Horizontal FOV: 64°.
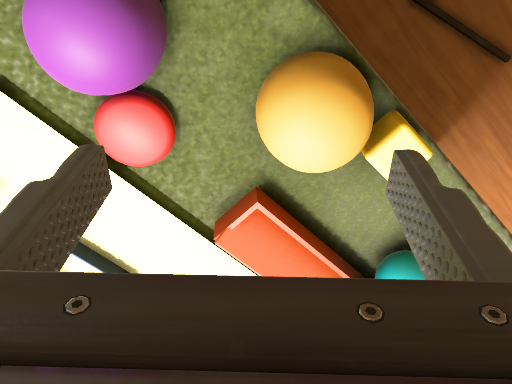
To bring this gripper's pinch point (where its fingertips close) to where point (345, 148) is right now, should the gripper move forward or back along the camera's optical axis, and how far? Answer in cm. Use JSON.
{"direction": "forward", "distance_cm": 15.9}

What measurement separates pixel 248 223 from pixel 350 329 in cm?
33.5

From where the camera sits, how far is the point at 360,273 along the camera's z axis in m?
0.47

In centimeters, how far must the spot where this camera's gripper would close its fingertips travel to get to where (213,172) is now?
23.3

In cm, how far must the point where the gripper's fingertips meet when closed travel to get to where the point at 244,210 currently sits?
22.7

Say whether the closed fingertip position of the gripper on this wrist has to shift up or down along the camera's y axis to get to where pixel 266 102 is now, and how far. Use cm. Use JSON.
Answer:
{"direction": "up", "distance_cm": 6.2}

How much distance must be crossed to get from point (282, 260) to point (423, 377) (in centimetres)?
36.4

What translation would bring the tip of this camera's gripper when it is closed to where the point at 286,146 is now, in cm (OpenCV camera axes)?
(2.7, -2.7, 16.1)

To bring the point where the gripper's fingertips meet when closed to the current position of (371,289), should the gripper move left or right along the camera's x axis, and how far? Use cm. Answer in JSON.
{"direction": "right", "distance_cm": 2.4}

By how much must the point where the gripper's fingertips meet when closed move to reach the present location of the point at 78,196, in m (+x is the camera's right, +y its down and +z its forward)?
(-0.056, 0.010, -0.025)

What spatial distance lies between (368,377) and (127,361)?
0.04 m

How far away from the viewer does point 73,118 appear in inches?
14.16

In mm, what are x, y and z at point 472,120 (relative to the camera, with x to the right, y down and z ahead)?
(643, -212, 1224)

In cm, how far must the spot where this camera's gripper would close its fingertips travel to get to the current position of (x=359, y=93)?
18.3

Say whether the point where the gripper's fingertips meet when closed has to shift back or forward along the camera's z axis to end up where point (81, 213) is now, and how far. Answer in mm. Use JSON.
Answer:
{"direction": "back", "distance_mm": 24}

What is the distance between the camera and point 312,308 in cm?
7.1

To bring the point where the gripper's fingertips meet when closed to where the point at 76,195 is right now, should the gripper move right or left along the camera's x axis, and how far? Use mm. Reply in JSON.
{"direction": "left", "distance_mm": 56}

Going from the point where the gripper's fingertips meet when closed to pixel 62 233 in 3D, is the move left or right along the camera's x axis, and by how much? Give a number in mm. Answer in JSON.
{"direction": "left", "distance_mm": 57}

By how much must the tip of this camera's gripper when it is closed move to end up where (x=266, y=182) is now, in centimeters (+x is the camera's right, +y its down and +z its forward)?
(1.3, 0.0, 23.8)

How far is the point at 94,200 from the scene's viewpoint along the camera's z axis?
151mm
